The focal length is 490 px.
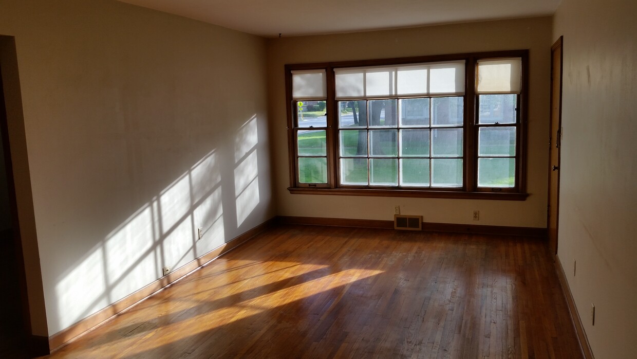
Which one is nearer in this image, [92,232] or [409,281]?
[92,232]

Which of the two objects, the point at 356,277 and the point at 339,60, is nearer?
the point at 356,277

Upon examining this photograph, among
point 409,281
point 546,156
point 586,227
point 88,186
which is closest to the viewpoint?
point 586,227

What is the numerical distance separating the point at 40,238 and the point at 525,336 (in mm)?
3372

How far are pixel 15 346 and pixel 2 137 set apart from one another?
1.49 metres

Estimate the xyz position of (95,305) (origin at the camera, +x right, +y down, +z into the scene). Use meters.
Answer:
(-1.73, 0.98, 3.78)

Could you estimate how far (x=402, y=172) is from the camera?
6332 mm

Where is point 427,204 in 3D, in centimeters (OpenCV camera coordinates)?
(139, 32, 621)

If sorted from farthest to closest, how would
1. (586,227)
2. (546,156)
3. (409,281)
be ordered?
(546,156)
(409,281)
(586,227)

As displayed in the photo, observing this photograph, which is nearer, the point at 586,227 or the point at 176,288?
the point at 586,227

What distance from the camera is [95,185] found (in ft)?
12.3

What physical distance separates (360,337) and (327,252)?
2082 mm

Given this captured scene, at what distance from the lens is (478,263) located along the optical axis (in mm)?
4918

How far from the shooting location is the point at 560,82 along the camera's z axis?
4.66 metres

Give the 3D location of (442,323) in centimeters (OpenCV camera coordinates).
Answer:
(91, 106, 358)

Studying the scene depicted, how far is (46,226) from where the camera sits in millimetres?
3346

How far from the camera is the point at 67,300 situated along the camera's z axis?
351 centimetres

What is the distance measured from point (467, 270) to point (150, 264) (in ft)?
9.80

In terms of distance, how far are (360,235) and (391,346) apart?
295 cm

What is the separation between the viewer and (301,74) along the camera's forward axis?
21.4ft

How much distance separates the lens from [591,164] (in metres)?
2.91

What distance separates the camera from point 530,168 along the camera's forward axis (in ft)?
18.7

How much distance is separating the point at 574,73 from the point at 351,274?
260 centimetres
